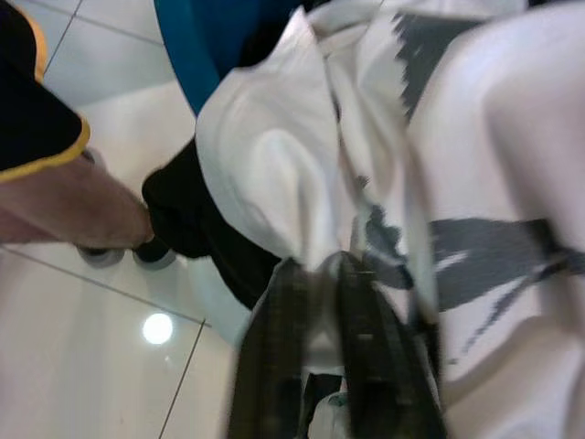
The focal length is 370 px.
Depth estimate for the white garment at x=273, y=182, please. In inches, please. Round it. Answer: 4
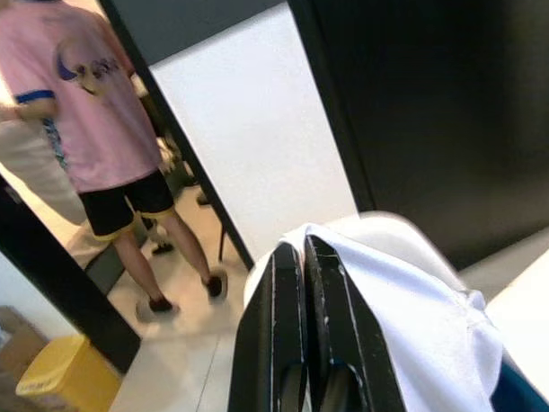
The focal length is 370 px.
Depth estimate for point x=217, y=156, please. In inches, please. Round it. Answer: 36
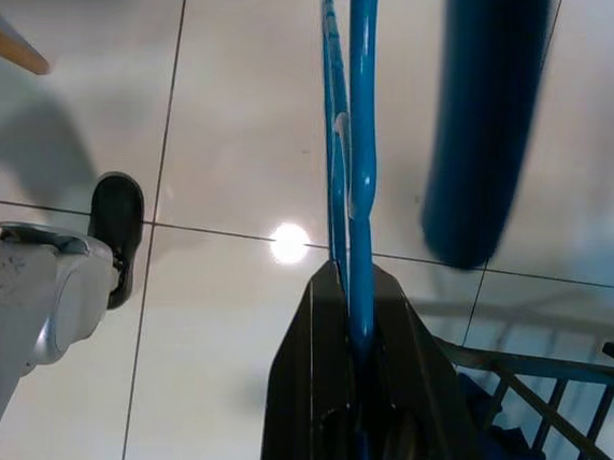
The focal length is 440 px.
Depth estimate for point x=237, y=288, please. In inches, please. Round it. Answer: 26
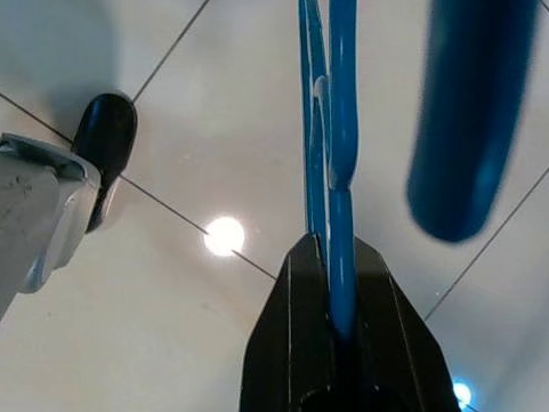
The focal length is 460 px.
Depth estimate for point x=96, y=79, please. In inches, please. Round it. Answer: 23
